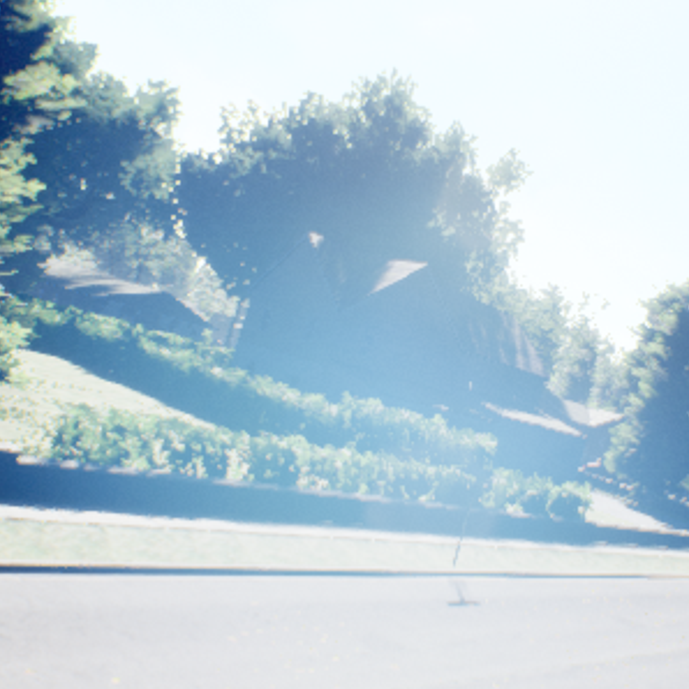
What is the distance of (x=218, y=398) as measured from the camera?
3520cm

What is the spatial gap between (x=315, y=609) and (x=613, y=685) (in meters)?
5.30

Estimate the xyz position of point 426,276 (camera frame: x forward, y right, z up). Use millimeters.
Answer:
(46735, 5457, 4328)

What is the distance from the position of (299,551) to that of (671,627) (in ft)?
30.6

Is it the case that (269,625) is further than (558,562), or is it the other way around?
(558,562)

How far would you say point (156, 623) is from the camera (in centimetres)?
1079

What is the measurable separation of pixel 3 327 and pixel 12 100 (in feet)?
13.8

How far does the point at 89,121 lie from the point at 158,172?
992cm

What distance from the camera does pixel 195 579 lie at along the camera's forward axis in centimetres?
1298

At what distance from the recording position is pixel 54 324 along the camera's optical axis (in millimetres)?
46162

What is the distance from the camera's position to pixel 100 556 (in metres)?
12.7

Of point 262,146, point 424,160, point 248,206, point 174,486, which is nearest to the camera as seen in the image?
point 174,486

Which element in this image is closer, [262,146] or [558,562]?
[558,562]

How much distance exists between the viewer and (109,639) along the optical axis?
9.97 metres

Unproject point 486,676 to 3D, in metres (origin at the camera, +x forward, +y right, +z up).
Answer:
(11.45, 2.28, -5.19)

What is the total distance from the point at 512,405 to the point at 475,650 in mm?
39955

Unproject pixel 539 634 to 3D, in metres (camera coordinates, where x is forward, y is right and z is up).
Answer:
(14.18, 3.89, -5.70)

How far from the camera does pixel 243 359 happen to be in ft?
165

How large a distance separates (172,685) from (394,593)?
6.48 meters

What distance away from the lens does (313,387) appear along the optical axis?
43.7 m

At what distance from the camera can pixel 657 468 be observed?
155ft

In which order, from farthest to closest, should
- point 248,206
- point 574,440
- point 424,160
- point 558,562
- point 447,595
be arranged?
point 424,160 → point 248,206 → point 574,440 → point 558,562 → point 447,595

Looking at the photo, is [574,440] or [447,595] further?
[574,440]
